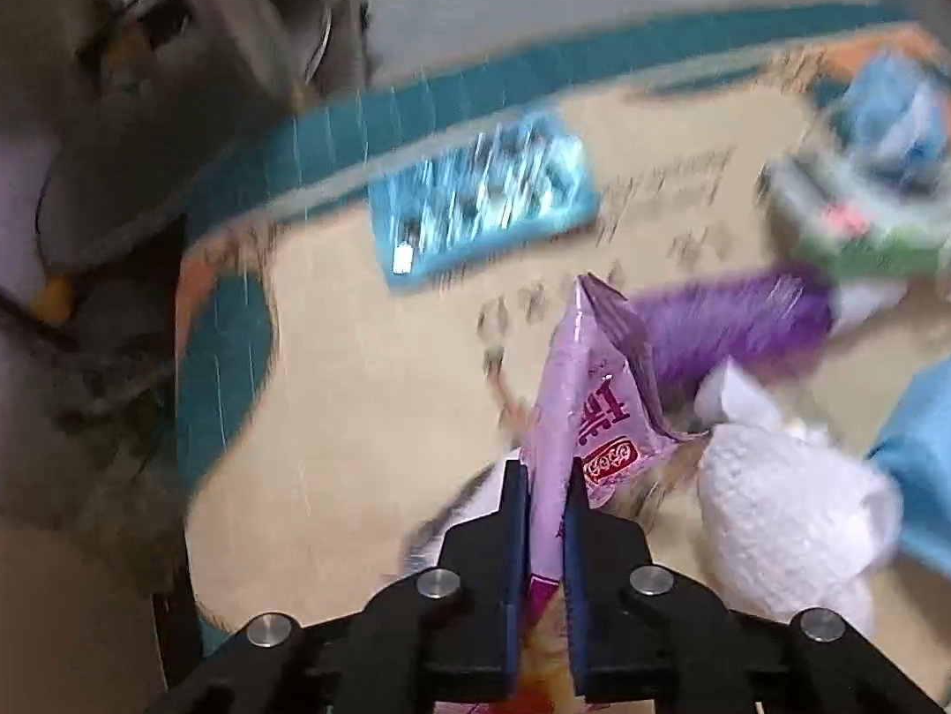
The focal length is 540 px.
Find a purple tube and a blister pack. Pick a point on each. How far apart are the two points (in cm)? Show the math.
Purple tube: at (731, 325), depth ≈ 17.7 cm
Blister pack: at (480, 201), depth ≈ 22.9 cm
Difference across the image ≈ 10.7 cm
Depth difference = 22.9 − 17.7 = 5.2 cm
Straight-line distance = √(difference across the image² + depth difference²) = √(10.7² + 5.2²) = 11.9 cm
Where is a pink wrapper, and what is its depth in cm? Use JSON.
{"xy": [590, 404], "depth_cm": 12.1}
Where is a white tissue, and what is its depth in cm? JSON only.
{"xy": [789, 519], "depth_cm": 12.0}
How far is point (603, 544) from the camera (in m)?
0.089
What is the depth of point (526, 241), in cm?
22.6
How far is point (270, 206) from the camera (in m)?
0.254
